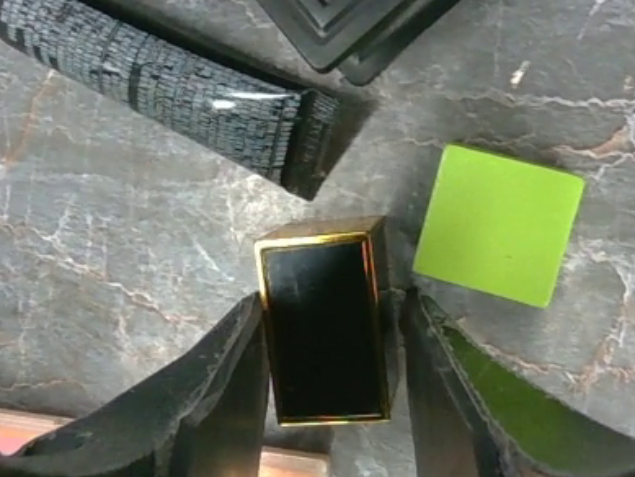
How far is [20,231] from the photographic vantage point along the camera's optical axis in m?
0.170

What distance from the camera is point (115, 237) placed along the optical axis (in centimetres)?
16.5

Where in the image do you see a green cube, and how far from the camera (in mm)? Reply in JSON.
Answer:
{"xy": [498, 224], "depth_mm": 122}

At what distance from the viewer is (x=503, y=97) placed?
142 mm

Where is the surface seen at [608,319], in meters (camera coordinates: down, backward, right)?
(0.017, -0.145, 0.061)

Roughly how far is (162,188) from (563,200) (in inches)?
3.46

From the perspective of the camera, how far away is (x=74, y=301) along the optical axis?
17.0 cm

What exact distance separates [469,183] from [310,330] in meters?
0.040

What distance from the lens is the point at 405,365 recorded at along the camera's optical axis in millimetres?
156

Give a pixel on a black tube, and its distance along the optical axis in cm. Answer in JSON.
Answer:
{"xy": [131, 82], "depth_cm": 14.0}

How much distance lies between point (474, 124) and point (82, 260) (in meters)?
0.095

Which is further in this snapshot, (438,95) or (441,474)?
(438,95)

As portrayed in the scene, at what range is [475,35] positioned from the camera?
0.142m

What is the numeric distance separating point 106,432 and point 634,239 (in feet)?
0.361

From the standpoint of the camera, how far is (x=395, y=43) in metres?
0.140

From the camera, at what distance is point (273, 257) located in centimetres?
13.4

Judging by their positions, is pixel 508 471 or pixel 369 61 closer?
pixel 508 471

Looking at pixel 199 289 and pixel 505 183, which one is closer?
pixel 505 183

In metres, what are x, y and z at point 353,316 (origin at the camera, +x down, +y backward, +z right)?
(0.015, -0.133, 0.007)

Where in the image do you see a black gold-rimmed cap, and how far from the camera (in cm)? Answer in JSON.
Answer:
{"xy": [322, 329], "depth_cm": 13.4}
